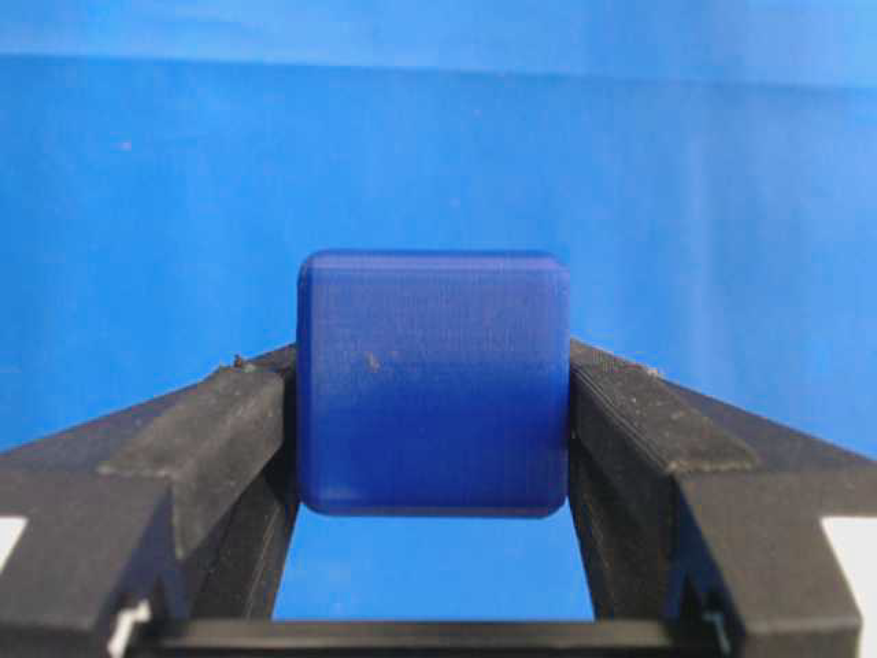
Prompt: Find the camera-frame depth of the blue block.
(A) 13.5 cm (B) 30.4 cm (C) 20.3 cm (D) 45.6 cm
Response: A

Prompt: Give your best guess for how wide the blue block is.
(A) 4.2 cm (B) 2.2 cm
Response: A

